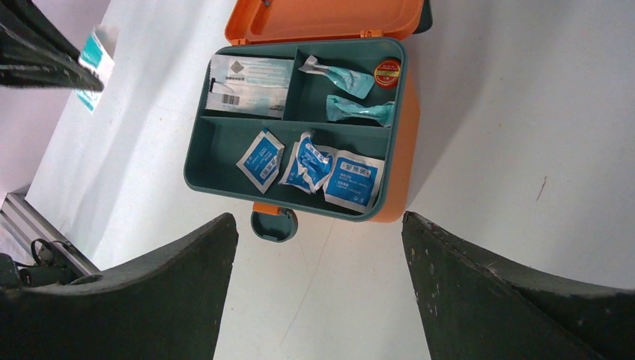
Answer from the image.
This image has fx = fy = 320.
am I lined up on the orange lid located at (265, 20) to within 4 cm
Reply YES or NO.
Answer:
NO
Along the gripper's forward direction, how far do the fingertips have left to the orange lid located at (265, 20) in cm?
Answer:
About 31.0 cm.
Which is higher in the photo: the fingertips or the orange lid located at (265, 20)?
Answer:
The orange lid located at (265, 20).
